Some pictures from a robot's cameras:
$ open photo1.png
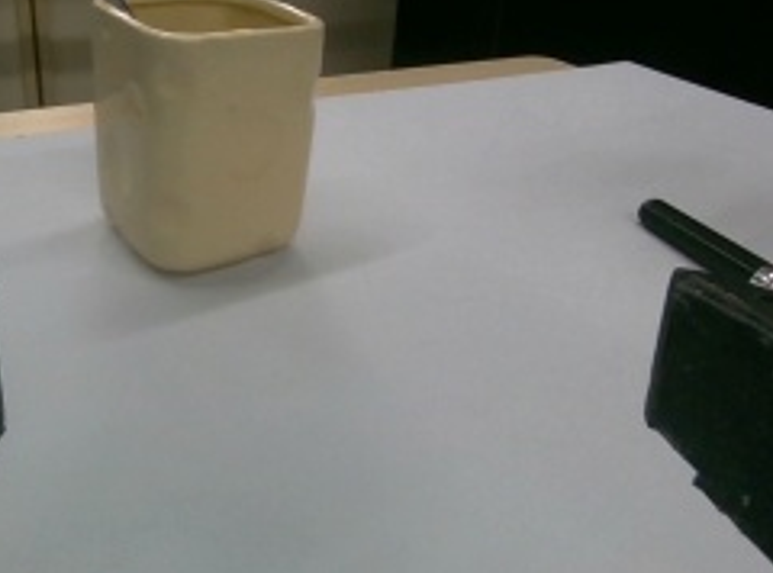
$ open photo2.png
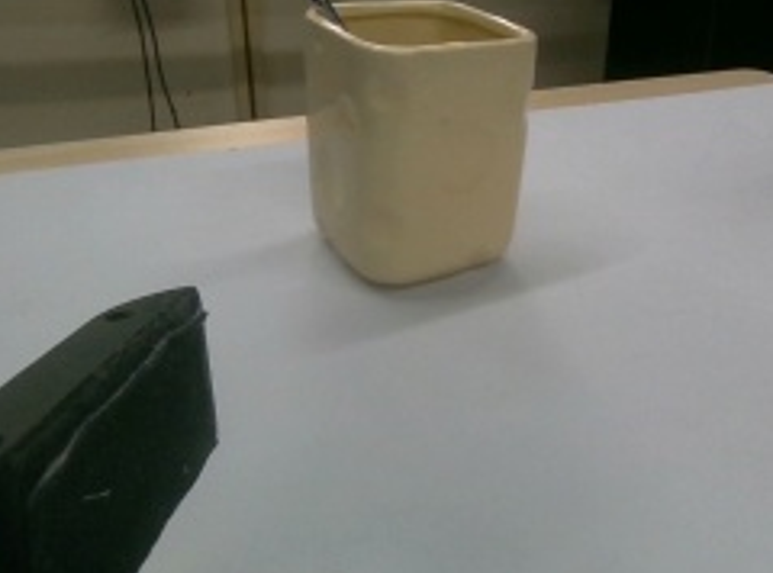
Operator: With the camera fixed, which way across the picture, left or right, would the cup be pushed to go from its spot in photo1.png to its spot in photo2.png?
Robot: Right
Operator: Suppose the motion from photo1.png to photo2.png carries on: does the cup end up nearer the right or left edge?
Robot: Right
